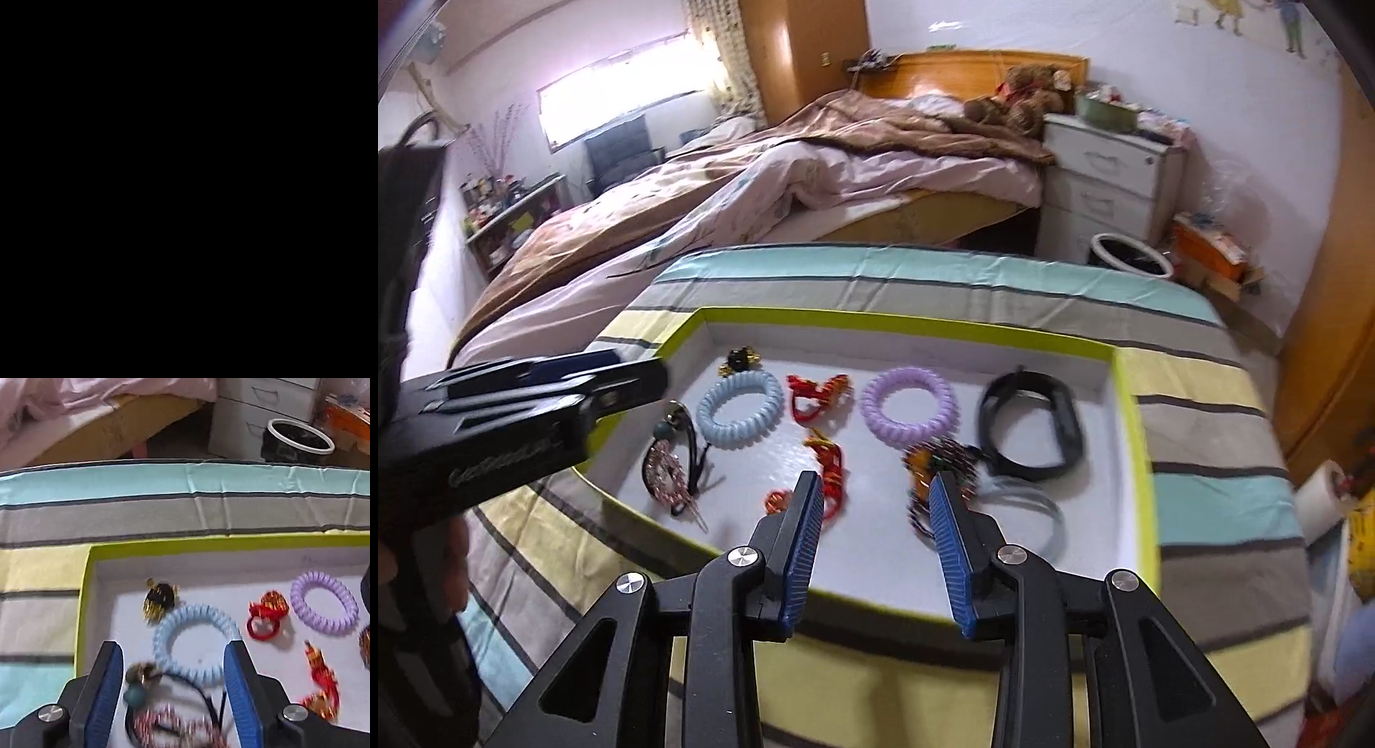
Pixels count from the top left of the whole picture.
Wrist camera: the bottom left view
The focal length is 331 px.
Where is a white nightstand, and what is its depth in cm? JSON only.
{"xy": [265, 382], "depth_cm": 106.3}
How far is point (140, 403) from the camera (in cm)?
87.1
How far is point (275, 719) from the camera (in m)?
0.076
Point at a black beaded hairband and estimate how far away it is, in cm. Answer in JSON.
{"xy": [173, 732], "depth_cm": 15.8}
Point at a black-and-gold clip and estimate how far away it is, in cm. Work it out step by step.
Position in the image: (160, 598)
Opposite edges: (156, 622), (163, 582)
Apparent span = √((163 − 156)² + (622 − 582)²) = 41 px
Real span ≈ 2.6 cm
Distance = focal length × real span / apparent span = 331 × 2.6 / 41 = 21.0 cm
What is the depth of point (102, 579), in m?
0.222
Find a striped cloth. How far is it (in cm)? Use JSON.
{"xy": [179, 500], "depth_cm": 29.8}
